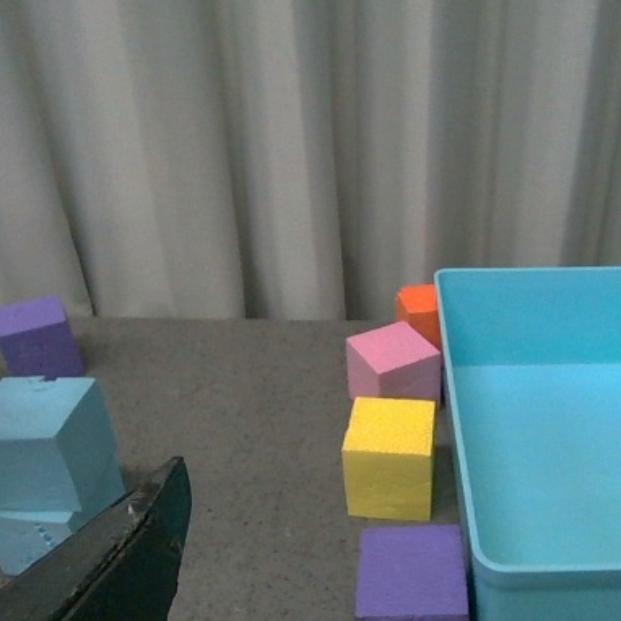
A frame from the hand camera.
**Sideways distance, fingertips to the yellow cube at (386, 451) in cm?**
1.1 cm left

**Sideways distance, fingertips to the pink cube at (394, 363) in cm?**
0.5 cm left

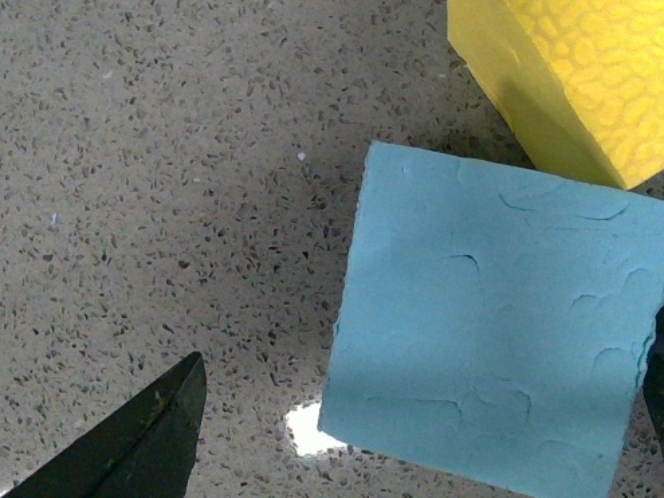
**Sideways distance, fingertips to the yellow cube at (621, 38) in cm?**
3.3 cm right

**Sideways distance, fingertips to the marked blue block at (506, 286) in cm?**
1.7 cm right

